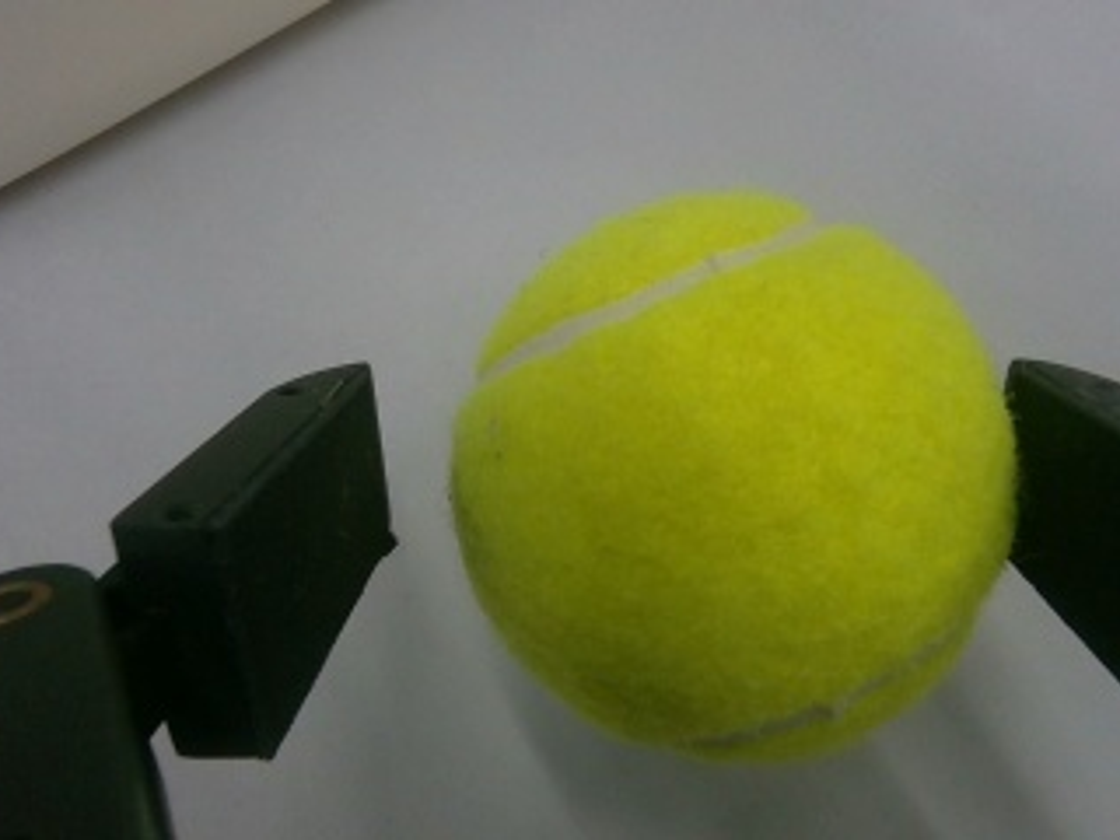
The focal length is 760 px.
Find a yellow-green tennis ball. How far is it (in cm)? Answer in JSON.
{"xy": [733, 442], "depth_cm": 7.0}
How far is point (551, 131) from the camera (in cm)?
15.5
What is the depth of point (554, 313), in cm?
8.0
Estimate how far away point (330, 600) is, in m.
0.08
